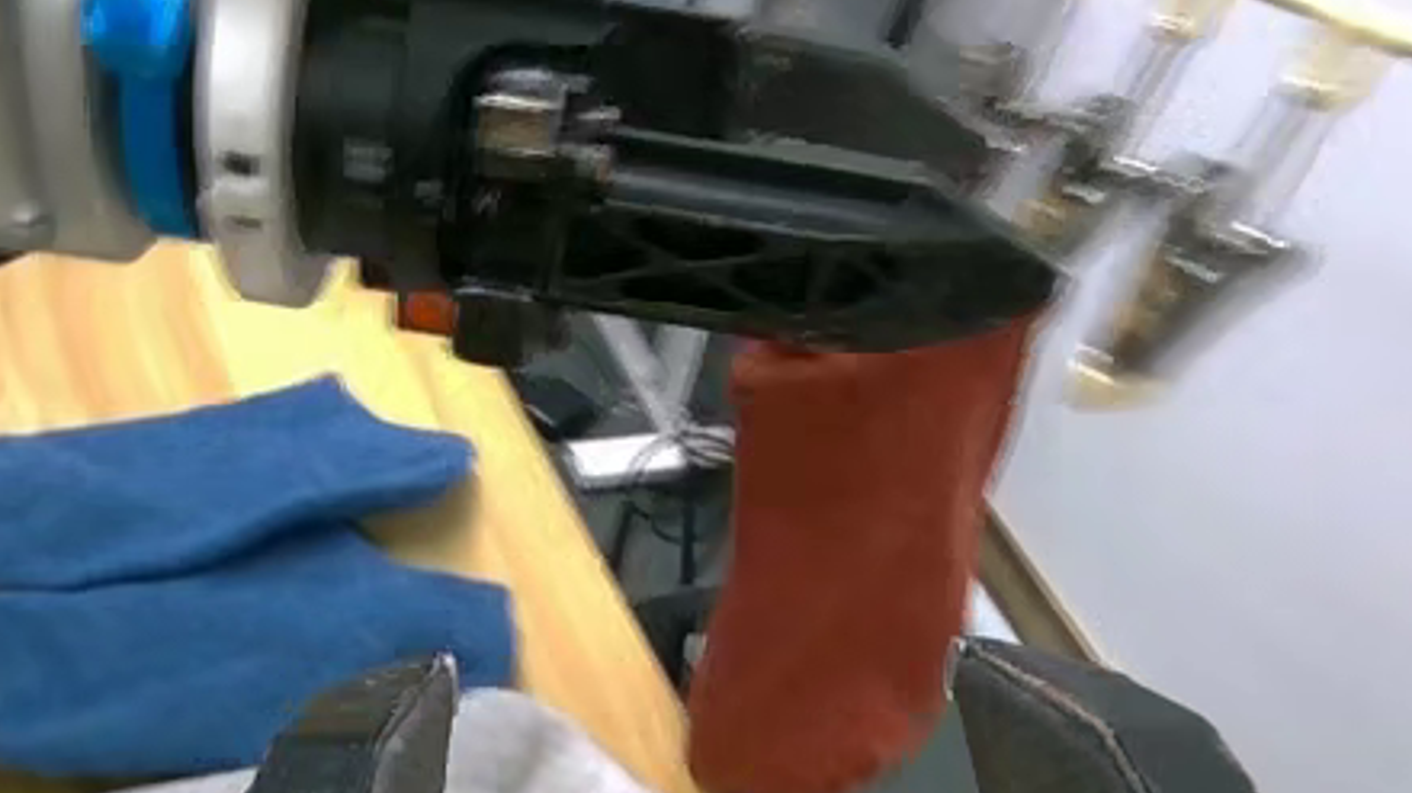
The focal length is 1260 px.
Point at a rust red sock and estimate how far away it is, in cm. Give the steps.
Pixel: (848, 566)
Endpoints: (734, 543), (972, 575)
Span in pixels = sqrt((972 - 734)**2 + (575 - 543)**2) = 240 px
Real span ~ 6.8 cm
Distance from the camera = focal length * real span / span in pixels = 1260 * 6.8 / 240 = 35.7 cm
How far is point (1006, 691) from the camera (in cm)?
9.2
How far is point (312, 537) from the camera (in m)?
0.438
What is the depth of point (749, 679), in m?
0.370
